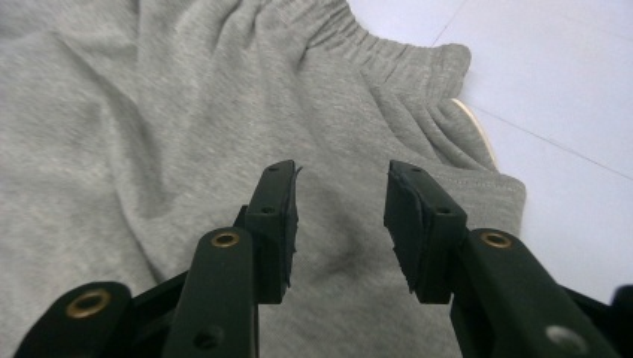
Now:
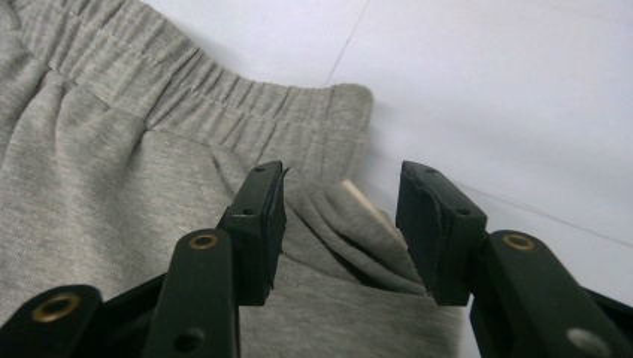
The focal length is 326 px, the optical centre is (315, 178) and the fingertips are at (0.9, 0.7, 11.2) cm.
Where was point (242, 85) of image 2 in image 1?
[370, 38]
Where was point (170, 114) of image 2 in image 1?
[324, 42]
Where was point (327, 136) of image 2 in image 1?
[437, 74]
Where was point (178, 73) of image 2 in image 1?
[333, 17]
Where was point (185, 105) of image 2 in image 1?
[334, 40]
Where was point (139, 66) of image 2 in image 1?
[313, 4]
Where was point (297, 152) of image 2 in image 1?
[413, 82]
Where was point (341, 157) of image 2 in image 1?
[447, 87]
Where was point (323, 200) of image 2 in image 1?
[435, 107]
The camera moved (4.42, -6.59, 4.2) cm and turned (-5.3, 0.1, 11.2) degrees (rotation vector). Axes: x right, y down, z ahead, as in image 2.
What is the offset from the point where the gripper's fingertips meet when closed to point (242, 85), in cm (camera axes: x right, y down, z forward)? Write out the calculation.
In image 1: (370, 38)
Lens distortion: small
Corrected for the turn = (370, 38) rotated by (5.3, -0.1, -11.2) degrees = (339, -8)
Shift in x = 339 - 242 = 97 px
Pixels from centre = 339 - 315 = 24 px
Depth = (focal length * move right - pixels from centre * move ahead) / shift = (326 * 4.42 - 24 * 4.2) / 97 = (1440.92 - 100.8) / 97 = 1340.12 / 97 = 13.8 cm
Right of the camera = (x - centre x) * depth / focal length = (242 - 315) * 13.8 / 326 = -3.1 cm
Down from the camera = (y - centre y) * depth / focal length = (85 - 178) * 13.8 / 326 = -3.9 cm
From the fingertips = (right, down, depth) - fingertips = (-3.1, -3.9, 13.8) - (0.9, 0.7, 11.2) = (-4.0, -4.6, 2.6) cm
Would closing now pinch that exact spot? no
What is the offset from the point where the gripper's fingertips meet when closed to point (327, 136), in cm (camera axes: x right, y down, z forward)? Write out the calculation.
In image 1: (437, 74)
Lens distortion: small
Corrected for the turn = (437, 74) rotated by (5.3, -0.1, -11.2) degrees = (415, 17)
Shift in y = 17 - 136 = -119 px
Pixels from centre = 17 - 178 = -161 px
Depth = (focal length * move down - pixels from centre * move ahead) / shift = (326 * (-6.59) - (-161) * 4.2) / (-119) = (-2148.34 - (-676.2)) / (-119) = -1472.14 / (-119) = 12.4 cm
Right of the camera = (x - centre x) * depth / focal length = (327 - 315) * 12.4 / 326 = 0.5 cm
Down from the camera = (y - centre y) * depth / focal length = (136 - 178) * 12.4 / 326 = -1.6 cm
From the fingertips = (right, down, depth) - fingertips = (0.5, -1.6, 12.4) - (0.9, 0.7, 11.2) = (-0.4, -2.3, 1.2) cm
Would closing now pinch that exact spot? no
